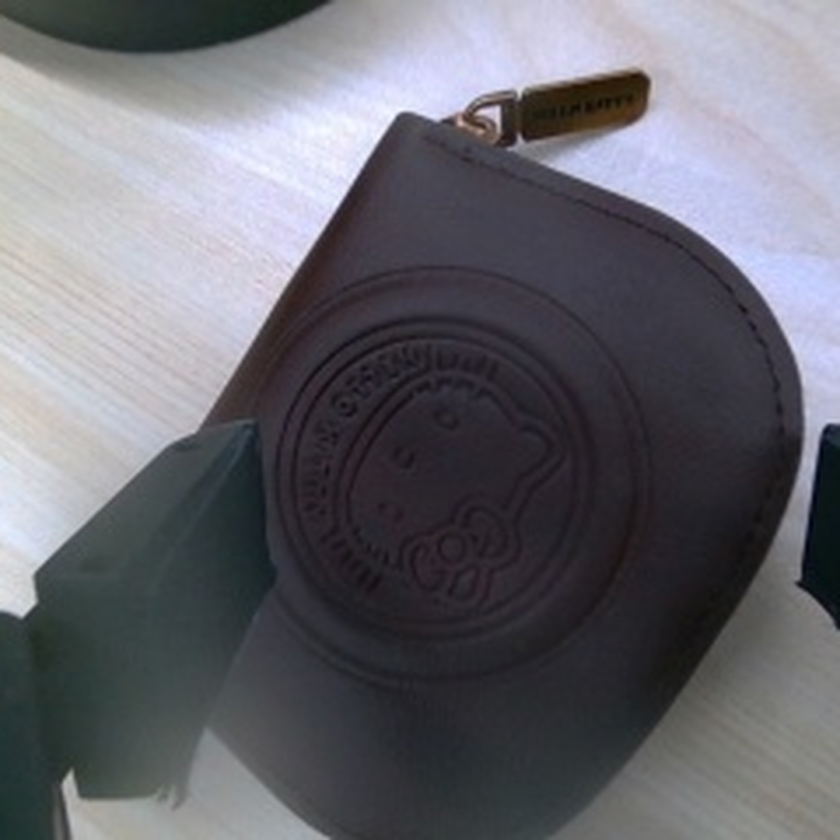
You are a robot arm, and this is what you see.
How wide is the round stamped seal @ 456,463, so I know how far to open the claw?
5.7 cm
